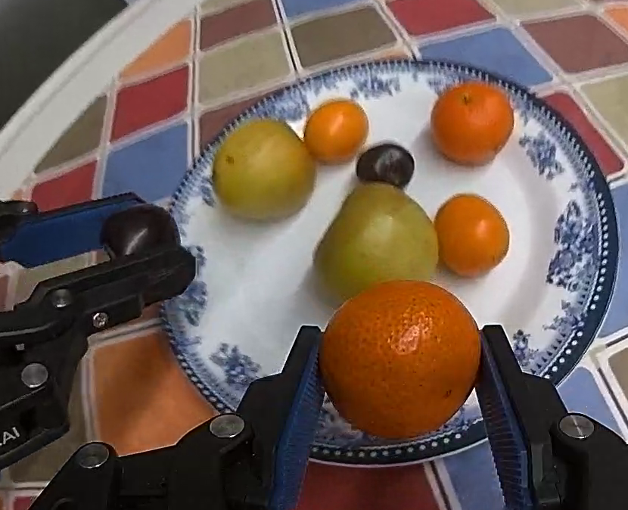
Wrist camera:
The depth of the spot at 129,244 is 151 mm.
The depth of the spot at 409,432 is 102 mm.
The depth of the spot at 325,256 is 177 mm.
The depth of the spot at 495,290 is 184 mm.
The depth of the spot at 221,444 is 74 mm.
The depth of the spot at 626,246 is 179 mm.
